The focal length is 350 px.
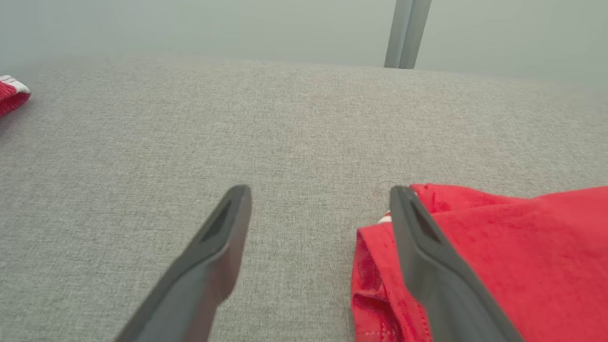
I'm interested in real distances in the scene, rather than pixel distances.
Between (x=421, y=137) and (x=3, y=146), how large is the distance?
0.299 meters

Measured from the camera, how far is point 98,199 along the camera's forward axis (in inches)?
7.96

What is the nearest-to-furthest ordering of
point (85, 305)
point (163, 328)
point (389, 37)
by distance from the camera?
1. point (163, 328)
2. point (85, 305)
3. point (389, 37)

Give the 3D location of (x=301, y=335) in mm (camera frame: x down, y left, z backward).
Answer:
(72, 1, -151)

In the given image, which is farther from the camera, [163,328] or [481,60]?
[481,60]

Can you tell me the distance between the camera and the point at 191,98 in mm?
298

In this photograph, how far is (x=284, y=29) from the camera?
0.678 meters

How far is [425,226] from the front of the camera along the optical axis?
0.088 meters

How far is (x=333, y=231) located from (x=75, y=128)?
0.673ft

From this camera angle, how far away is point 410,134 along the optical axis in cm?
27.1

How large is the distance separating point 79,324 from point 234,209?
0.362ft

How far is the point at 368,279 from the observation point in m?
0.162

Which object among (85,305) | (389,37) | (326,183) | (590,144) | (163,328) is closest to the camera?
(163,328)

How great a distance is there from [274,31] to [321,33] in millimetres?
93

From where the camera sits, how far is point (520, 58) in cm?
71.9

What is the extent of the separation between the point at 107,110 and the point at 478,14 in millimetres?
675

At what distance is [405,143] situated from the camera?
0.856 feet

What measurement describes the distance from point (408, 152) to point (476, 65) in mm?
592

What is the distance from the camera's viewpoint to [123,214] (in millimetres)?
195

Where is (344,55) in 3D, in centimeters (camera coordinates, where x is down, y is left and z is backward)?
(-23.4, -8.3, -71.7)

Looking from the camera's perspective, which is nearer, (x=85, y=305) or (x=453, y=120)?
(x=85, y=305)

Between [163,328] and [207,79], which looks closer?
[163,328]

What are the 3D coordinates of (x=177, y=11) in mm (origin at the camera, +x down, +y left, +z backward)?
(-289, 230, -641)
